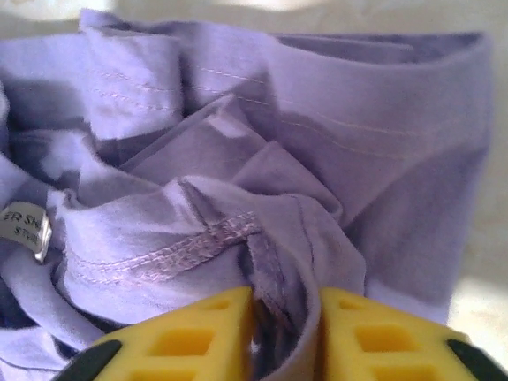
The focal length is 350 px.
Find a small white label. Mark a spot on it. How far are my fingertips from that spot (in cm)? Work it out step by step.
Where the fingertips would meet: pixel (285, 304), depth ≈ 9.3 cm
Small white label: pixel (26, 232), depth ≈ 12.5 cm
Ahead = object depth - fingertip depth = 12.5 - 9.3 = 3.2 cm
Right of the fingertips ≈ -9.4 cm
Down from the fingertips ≈ -1.4 cm
Straight-line distance = √(ahead² + right² + down²) = √(3.2² + (-9.4)² + (-1.4)²) = 10.0 cm
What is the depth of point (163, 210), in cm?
9.7
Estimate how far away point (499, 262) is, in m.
0.098
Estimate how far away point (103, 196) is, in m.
0.109
